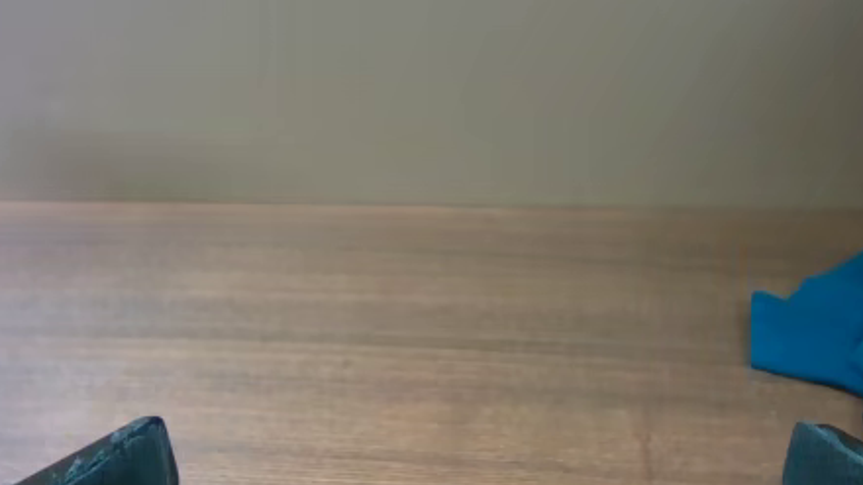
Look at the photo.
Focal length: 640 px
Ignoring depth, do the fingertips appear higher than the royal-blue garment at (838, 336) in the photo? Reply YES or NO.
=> NO
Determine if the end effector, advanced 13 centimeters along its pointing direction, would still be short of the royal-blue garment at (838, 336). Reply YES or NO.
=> YES
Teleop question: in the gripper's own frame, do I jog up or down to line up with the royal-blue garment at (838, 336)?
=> down
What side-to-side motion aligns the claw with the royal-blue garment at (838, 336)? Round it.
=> right by 23 centimeters
